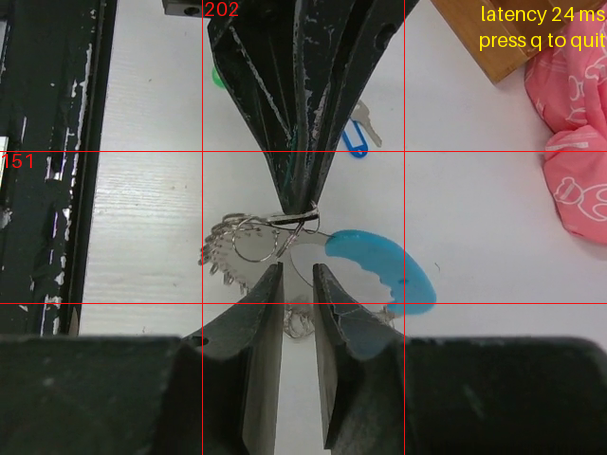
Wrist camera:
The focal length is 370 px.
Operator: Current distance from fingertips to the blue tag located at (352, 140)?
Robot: 23.8 cm
